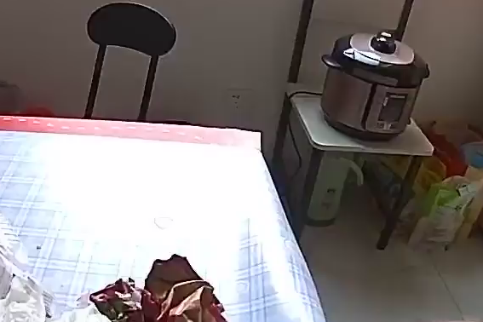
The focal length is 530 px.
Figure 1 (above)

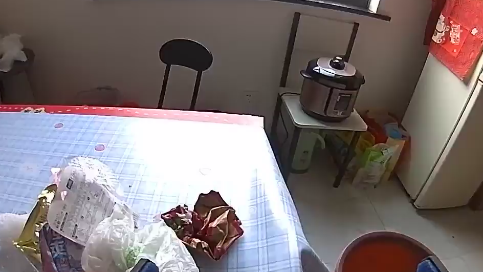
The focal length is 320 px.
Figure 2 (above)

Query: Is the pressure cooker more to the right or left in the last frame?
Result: right
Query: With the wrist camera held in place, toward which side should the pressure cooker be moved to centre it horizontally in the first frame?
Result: left
